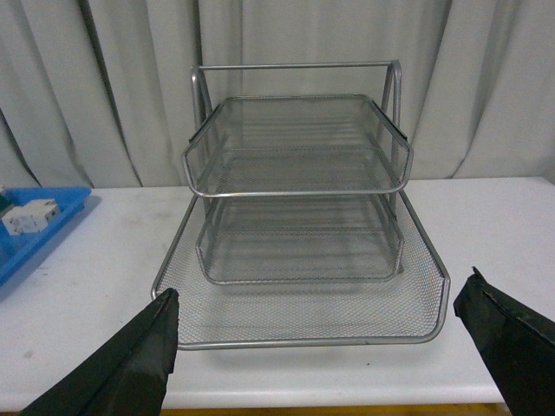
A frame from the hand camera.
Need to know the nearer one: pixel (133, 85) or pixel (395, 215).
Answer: pixel (395, 215)
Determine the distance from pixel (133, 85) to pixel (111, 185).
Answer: 21.6 centimeters
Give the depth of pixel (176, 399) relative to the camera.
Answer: 33.7 centimeters
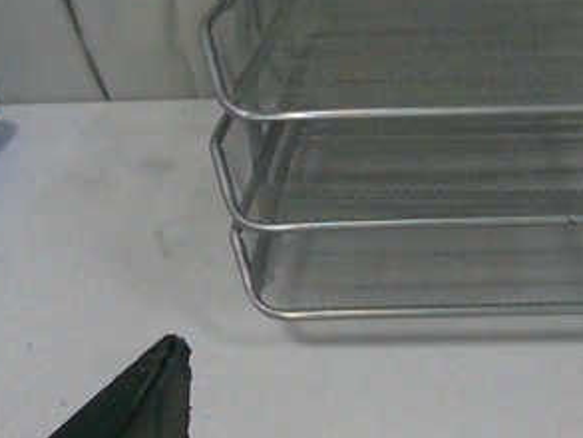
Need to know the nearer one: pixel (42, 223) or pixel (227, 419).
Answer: pixel (227, 419)
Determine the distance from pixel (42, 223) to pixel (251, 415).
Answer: 25.5 centimeters
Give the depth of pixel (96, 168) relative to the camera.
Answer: 66.1 centimeters
